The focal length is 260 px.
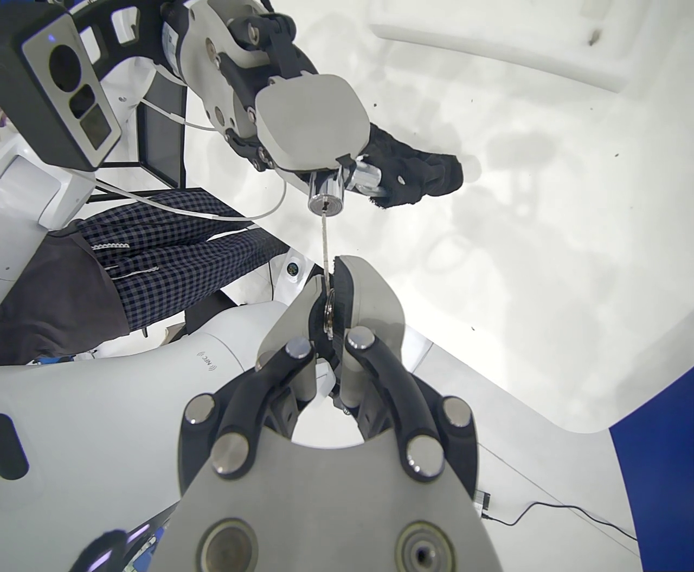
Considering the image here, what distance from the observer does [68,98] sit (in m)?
0.104

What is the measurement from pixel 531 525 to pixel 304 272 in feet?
5.520

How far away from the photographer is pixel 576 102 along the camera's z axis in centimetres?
26.2

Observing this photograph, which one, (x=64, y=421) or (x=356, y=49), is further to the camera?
(x=356, y=49)

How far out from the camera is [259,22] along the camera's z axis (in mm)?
111

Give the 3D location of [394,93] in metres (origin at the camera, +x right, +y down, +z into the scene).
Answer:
(0.084, -0.266, 0.360)

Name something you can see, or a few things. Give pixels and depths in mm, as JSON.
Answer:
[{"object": "keyhole", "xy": [323, 206], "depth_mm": 134}]

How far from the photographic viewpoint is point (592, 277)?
30.6 cm

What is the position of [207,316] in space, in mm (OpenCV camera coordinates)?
(-532, 158, 1075)

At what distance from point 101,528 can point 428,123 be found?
0.587m

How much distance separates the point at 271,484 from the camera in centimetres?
5.3

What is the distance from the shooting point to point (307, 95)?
0.122 m

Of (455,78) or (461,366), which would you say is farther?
(461,366)

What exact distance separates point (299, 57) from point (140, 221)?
0.813 m

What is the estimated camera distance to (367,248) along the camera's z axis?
1.528 ft

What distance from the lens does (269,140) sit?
11.7 centimetres

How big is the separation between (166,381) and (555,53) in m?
0.598

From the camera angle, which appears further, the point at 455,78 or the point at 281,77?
the point at 455,78
